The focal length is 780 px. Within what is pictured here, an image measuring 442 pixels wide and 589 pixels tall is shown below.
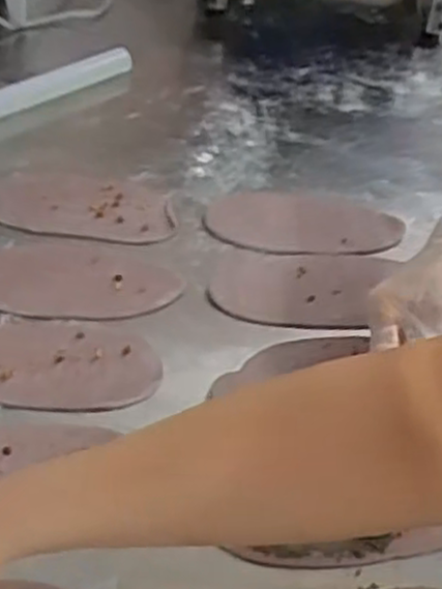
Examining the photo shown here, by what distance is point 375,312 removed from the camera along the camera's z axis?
56.2 centimetres

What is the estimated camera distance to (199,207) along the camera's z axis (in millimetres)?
794

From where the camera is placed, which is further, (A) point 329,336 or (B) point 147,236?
(B) point 147,236

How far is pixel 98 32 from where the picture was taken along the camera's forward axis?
1052mm

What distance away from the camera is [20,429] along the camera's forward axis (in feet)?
1.869

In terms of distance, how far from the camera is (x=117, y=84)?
0.942 m

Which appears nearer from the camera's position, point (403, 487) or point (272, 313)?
point (403, 487)

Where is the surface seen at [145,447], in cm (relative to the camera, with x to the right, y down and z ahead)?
(-3.5, 7.0, 35.3)

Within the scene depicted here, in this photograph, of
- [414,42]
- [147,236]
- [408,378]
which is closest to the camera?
[408,378]

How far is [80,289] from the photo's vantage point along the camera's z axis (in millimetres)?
689

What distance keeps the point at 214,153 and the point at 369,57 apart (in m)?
0.307

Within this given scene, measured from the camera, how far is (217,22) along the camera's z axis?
107.9 cm

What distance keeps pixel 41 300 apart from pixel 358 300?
278 millimetres

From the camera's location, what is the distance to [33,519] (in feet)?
1.184

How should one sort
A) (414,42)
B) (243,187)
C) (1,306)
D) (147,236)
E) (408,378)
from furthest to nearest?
(414,42) > (243,187) > (147,236) > (1,306) > (408,378)

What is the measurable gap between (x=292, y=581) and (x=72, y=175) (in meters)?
0.464

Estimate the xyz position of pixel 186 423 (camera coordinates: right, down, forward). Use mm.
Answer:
(-15, 58, 348)

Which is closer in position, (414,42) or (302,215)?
(302,215)

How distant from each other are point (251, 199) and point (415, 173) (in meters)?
0.194

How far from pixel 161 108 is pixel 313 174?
194mm

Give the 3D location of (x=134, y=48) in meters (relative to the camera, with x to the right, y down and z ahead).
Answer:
(-0.110, -0.301, 1.050)

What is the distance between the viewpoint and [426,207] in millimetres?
846

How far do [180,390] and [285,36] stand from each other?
63.4 centimetres
